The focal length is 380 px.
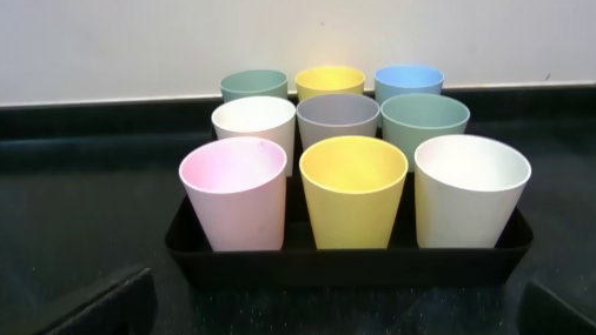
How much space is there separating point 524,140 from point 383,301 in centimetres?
30.4

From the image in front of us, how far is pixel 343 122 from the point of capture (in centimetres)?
41.3

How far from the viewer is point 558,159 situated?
40.7cm

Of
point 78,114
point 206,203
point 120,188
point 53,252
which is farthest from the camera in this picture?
point 78,114

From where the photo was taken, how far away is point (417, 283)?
277mm

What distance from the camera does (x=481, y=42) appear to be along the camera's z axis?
467 mm

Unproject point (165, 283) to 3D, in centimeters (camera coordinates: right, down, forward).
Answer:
(-10.4, 9.2, 30.2)

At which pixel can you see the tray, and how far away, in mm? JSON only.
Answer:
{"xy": [349, 267], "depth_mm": 271}

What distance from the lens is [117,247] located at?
342 millimetres

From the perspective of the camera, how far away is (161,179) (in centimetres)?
43.5

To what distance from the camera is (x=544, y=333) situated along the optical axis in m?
0.082

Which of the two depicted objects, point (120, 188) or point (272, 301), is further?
point (120, 188)

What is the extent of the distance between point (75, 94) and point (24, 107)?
0.065 meters

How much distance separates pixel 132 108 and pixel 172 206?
19.9cm

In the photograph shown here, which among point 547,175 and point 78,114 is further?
point 78,114

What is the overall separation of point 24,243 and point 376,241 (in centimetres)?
31.8

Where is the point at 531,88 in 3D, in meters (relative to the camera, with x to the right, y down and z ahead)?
(0.296, -0.100, 0.469)

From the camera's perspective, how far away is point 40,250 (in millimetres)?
346
